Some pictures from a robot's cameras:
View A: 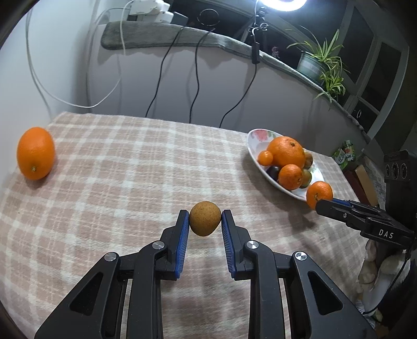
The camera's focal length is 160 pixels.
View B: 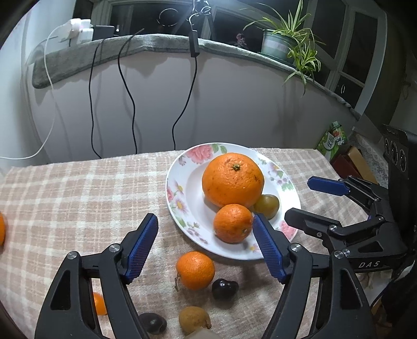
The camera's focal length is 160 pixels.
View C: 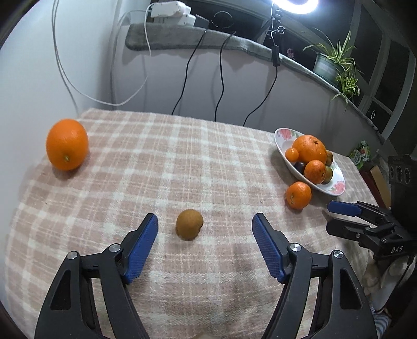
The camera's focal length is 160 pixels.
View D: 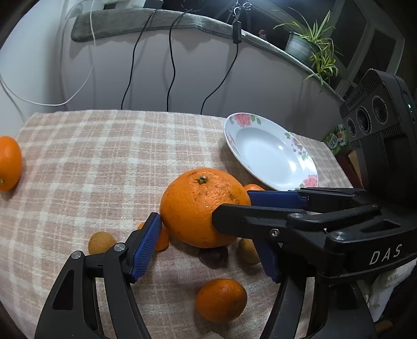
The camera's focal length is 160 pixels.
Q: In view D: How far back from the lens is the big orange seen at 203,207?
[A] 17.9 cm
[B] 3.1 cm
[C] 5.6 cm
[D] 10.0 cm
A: D
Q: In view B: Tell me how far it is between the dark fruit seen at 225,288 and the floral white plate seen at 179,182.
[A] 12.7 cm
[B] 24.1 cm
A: A
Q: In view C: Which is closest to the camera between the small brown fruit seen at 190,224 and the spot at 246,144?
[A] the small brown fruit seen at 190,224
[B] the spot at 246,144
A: A
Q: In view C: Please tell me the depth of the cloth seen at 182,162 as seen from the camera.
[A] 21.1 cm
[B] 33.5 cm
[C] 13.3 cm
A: A
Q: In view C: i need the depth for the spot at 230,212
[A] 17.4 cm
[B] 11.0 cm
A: A
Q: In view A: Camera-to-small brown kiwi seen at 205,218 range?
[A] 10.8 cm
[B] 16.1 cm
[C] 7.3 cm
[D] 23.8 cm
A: A
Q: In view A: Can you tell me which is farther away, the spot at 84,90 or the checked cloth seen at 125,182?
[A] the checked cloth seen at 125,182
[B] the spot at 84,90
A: B
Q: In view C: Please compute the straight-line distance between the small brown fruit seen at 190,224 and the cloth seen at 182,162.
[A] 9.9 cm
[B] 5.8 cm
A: A
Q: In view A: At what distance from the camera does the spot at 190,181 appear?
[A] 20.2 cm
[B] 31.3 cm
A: A
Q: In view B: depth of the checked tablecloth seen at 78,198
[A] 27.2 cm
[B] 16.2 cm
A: B
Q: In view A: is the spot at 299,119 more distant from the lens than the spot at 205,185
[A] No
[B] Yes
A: B
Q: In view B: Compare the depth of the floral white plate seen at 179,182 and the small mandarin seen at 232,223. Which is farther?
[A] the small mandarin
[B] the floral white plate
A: B
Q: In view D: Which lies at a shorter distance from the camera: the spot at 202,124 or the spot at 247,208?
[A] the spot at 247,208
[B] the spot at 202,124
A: A
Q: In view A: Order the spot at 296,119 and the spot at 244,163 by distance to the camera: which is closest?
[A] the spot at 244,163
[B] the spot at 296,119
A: A
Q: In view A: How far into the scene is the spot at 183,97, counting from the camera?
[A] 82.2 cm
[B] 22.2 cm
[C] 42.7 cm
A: C
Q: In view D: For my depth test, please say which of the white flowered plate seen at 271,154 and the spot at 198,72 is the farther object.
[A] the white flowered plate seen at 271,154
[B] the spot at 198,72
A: B
